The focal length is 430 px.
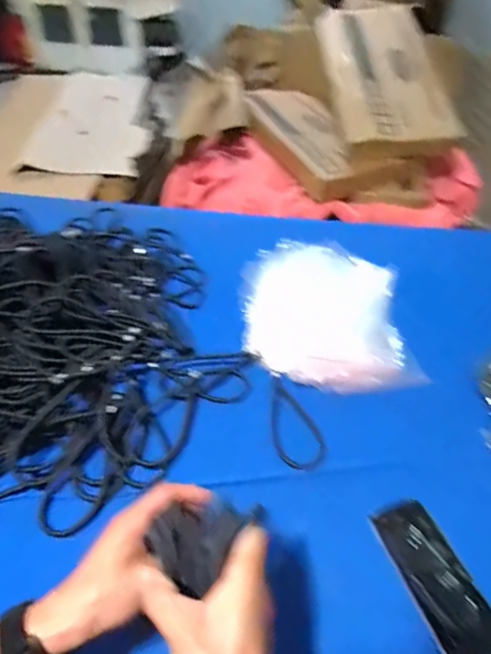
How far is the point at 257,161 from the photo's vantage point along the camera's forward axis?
1.824m

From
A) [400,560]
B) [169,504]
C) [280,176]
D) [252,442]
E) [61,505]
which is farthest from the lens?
[280,176]

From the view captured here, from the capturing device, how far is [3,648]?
317 millimetres

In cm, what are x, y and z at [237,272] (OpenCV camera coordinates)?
(-1.7, -11.5, 91.3)

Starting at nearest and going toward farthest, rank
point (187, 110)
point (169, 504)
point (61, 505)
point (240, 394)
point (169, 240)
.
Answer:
point (169, 504), point (61, 505), point (240, 394), point (169, 240), point (187, 110)

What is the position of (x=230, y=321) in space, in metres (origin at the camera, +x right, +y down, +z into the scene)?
(-0.029, -0.012, 0.838)

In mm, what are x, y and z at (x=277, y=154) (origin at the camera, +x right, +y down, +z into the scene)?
(136, -742, 1839)

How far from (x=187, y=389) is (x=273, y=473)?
184 millimetres

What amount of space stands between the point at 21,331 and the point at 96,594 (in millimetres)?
418

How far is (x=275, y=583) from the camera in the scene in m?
0.452

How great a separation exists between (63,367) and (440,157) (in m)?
1.565

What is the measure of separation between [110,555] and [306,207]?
56.57 inches

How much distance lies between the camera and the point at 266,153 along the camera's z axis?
1.830 metres

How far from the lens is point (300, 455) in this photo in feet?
1.910

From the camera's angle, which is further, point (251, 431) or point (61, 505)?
point (251, 431)

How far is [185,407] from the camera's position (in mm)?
637

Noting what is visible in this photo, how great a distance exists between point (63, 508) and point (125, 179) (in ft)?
4.836

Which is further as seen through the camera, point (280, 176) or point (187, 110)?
point (280, 176)

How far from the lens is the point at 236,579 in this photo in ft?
0.992

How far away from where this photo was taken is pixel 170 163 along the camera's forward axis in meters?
1.599

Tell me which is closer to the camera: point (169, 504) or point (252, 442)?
point (169, 504)

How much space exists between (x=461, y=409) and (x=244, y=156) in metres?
1.470

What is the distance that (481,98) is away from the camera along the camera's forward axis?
186.5 centimetres
